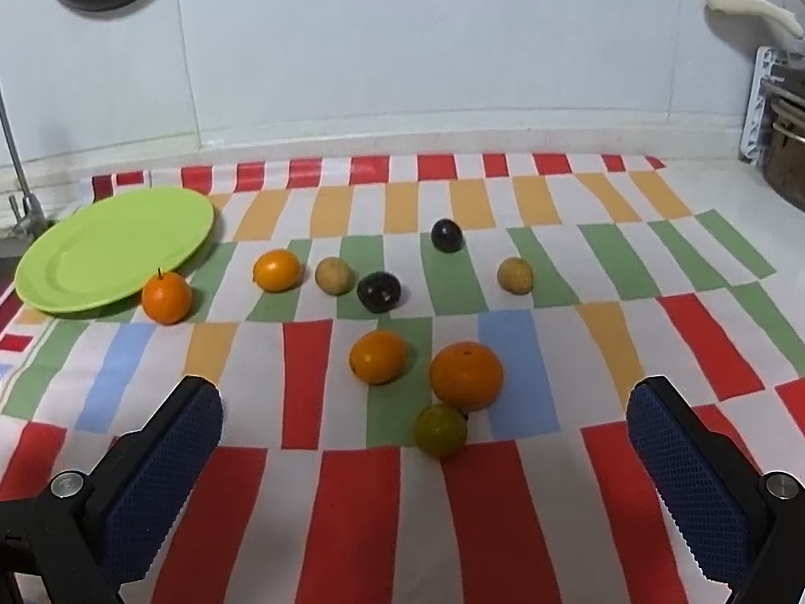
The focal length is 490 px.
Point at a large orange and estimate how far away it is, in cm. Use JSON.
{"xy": [468, 377], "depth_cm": 25.5}
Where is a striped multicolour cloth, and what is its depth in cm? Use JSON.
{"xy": [330, 572], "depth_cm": 18.2}
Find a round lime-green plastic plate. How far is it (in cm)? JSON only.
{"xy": [95, 258], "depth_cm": 40.4}
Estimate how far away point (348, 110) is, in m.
0.542
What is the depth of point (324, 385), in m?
0.285
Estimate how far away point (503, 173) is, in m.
0.542
